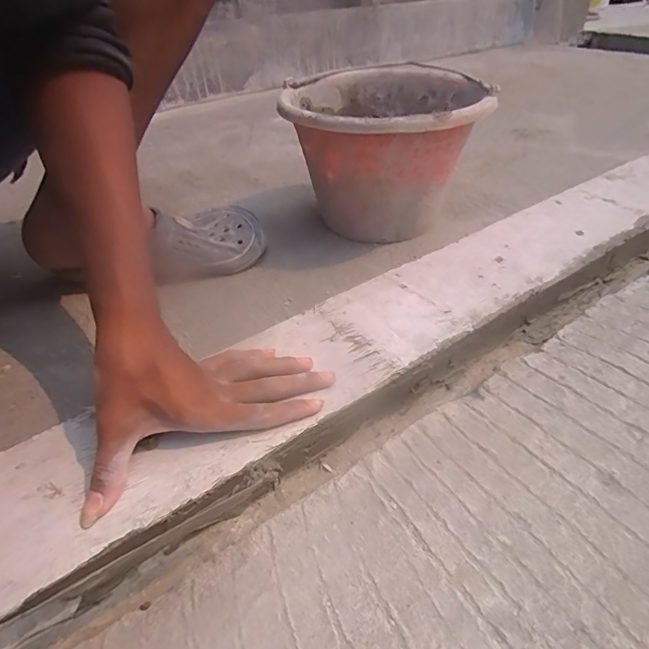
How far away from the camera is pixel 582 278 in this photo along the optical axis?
470 millimetres

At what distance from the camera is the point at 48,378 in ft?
1.241

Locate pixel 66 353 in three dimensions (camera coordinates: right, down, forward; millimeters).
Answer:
(-252, 28, 402)

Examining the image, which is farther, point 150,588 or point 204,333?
point 204,333

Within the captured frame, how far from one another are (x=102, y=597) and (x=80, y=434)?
0.375 feet

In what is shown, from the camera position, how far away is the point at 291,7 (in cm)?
113.5

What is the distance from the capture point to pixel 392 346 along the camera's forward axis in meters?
0.373

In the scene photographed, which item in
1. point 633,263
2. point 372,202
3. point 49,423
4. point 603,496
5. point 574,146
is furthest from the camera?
point 574,146

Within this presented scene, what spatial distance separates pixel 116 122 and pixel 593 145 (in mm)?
803

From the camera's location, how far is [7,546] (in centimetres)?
25.9

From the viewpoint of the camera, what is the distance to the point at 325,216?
0.560m

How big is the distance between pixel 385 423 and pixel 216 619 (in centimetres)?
19.6

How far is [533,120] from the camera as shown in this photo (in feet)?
2.889

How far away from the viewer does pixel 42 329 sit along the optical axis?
0.431 metres

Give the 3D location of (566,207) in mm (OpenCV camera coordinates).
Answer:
(329, -159, 561)

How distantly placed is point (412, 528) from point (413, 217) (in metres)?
0.357

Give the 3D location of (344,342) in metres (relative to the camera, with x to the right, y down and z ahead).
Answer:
(0.018, 0.017, 0.381)

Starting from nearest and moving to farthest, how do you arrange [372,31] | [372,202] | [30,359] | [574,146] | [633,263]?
[30,359] < [372,202] < [633,263] < [574,146] < [372,31]

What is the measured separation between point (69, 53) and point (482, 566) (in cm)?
42.7

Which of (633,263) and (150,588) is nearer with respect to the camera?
(150,588)

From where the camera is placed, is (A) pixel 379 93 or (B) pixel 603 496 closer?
(B) pixel 603 496

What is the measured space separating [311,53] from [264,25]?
14.8cm

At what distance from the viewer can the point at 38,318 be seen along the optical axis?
1.456 ft
